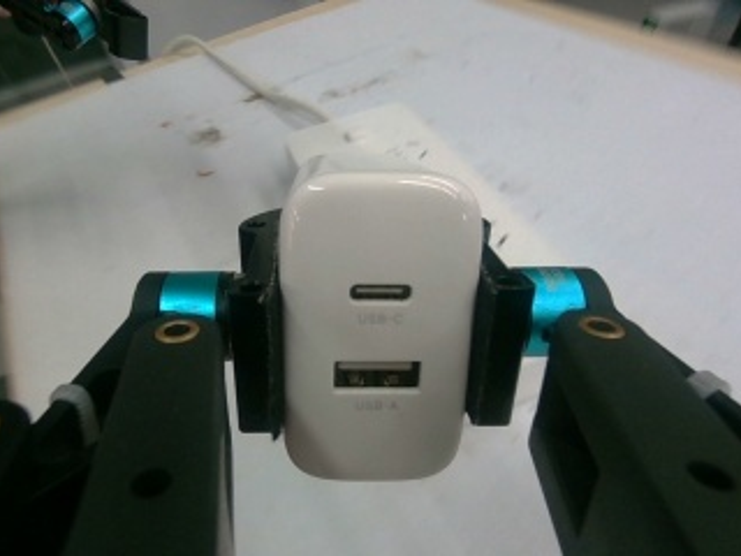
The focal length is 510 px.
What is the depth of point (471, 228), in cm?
8.5
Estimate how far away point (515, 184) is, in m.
0.311
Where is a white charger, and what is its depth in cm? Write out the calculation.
Location: (378, 228)
Opposite edges: (283, 315), (471, 315)
Apparent size = 471 - 283 = 188 px
True size ~ 3.3 cm
Depth = focal length * true size / apparent size = 510 * 3.3 / 188 = 9.0 cm
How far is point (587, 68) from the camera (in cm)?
40.3
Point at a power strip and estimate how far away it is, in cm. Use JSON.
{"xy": [385, 130], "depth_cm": 32.1}
